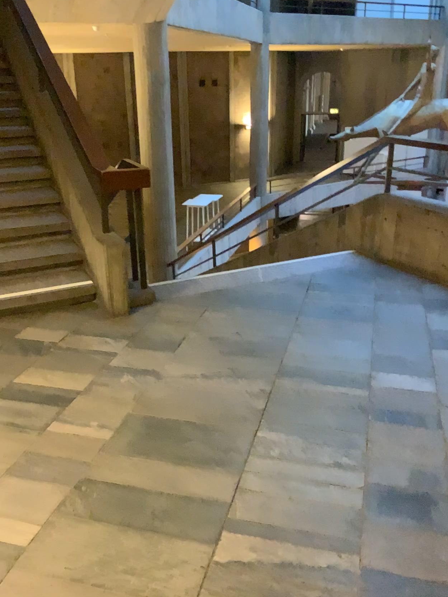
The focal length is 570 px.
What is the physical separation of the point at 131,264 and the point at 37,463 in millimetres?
1790

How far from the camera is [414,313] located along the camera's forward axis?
3606 millimetres

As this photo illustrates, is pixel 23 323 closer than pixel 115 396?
No

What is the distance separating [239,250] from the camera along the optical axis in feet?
16.3

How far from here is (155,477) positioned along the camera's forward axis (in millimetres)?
2205

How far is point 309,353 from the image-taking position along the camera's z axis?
3137mm

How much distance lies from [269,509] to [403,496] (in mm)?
488

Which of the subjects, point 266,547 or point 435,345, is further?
point 435,345

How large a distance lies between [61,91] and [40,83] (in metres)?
0.35

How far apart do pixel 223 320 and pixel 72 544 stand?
1.88 metres

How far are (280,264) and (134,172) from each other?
61.9 inches

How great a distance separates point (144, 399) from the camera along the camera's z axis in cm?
275

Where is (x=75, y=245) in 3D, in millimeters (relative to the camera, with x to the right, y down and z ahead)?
(-1070, -380, 4077)

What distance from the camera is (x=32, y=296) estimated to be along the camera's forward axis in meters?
3.75

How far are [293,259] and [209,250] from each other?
0.71 meters

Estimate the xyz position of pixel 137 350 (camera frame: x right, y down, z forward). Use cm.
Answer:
(-49, 29, 322)

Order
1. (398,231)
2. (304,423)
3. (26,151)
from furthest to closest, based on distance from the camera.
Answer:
(26,151)
(398,231)
(304,423)

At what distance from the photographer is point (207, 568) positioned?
1.81 meters

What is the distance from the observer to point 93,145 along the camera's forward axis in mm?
3640

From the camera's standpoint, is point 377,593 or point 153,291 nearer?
point 377,593

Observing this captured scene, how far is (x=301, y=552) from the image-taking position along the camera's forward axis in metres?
1.85

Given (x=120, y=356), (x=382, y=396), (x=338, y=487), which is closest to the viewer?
(x=338, y=487)

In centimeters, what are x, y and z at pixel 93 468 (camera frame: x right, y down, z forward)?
(-51, 67, 225)
